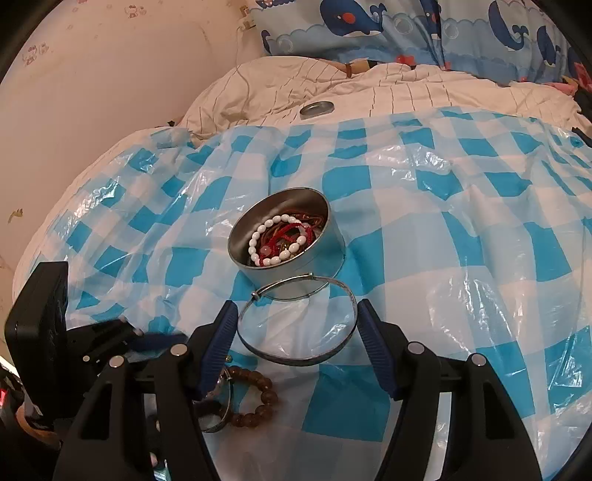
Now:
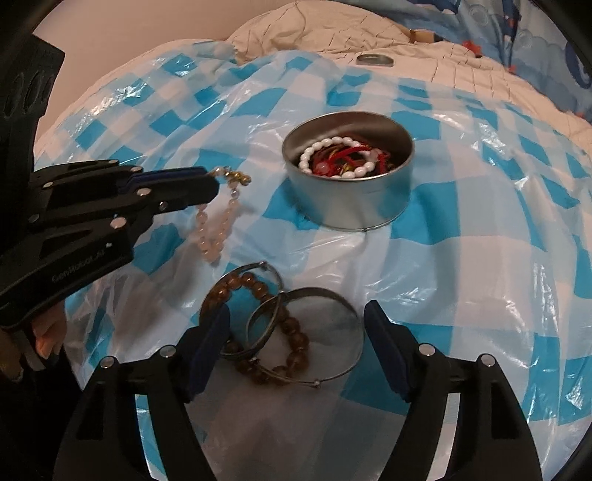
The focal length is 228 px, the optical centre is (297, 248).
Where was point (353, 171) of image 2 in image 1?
[288, 249]
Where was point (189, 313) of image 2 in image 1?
hidden
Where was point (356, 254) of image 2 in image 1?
[300, 320]
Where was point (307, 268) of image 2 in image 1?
[267, 338]
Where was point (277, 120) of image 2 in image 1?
[228, 209]
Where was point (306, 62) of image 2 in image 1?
[247, 140]
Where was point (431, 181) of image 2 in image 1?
[362, 234]
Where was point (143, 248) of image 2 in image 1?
[143, 337]
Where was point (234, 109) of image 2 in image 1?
[194, 203]
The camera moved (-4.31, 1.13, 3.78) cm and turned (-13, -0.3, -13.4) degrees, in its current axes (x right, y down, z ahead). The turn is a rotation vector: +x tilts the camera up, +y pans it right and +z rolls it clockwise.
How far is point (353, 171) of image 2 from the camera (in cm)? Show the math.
Match in image 1: (288, 249)
Lens distortion: small
Corrected for the turn = (288, 249) rotated by (13, 0.3, 13.4) degrees = (295, 195)
Parallax in x = 295 - 353 = -58 px
Pixels from centre = 295 - 297 = -2 px
Depth = (focal length * move right - pixels from centre * move ahead) / parallax = (228 * (-4.31) - (-2) * 3.78) / (-58) = (-982.68 - (-7.56)) / (-58) = -975.12 / (-58) = 16.8 cm
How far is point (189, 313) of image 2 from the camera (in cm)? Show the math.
Match in image 1: hidden, so can't triangulate
Estimated depth ~ 14.3 cm
